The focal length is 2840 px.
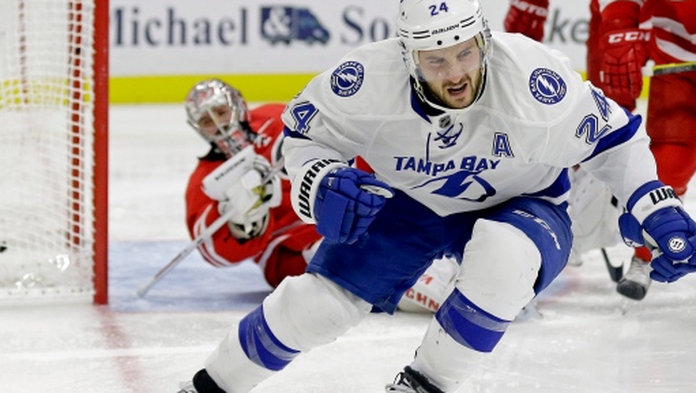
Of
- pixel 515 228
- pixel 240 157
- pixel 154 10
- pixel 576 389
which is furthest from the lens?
pixel 154 10

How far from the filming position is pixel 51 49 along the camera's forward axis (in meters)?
7.84

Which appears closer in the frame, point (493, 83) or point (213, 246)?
point (493, 83)

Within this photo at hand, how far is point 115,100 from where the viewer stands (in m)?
15.5

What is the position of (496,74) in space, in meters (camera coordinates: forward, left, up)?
(5.08, -0.27, 0.22)

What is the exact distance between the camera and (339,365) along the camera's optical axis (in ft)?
21.2

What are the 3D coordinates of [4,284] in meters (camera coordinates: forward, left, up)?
(7.77, 0.94, -0.24)

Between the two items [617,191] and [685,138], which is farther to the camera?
[685,138]

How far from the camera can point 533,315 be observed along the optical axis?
24.1 ft

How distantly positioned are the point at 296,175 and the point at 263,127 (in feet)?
9.26

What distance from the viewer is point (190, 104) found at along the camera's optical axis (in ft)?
24.9

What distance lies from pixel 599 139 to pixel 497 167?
223 millimetres

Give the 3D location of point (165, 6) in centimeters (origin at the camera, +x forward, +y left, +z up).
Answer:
(1504, 97, 101)

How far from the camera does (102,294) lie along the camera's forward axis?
7.64 meters

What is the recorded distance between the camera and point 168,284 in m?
8.22

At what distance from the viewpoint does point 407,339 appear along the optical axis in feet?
22.9

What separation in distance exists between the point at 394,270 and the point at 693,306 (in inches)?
98.4

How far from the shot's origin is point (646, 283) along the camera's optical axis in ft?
24.6

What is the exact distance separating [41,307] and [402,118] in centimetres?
273

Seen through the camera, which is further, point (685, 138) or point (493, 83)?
point (685, 138)

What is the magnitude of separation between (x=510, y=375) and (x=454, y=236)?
97 centimetres

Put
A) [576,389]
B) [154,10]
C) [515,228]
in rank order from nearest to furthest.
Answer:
[515,228]
[576,389]
[154,10]

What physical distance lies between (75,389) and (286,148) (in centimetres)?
109
